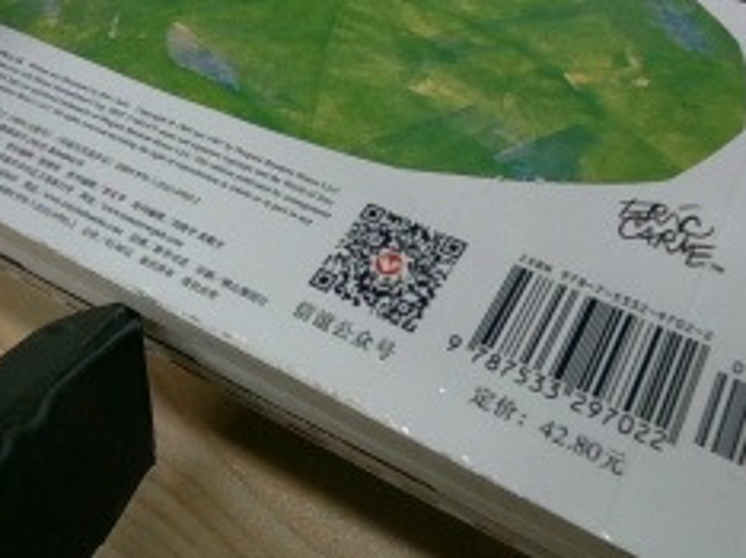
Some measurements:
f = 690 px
Sweeping your eyes across from the right edge, would the barcode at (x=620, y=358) be seen after or before the midpoint? Return JSON. -> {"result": "before"}
To tow the barcode toward the nearer side edge of the picture, do you pull it right? Return JSON. -> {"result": "yes"}
If you convert top-origin pixel y to y-up coordinates using y' = height - y, which has the larger y', the book or the barcode? Return JSON. -> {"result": "the book"}
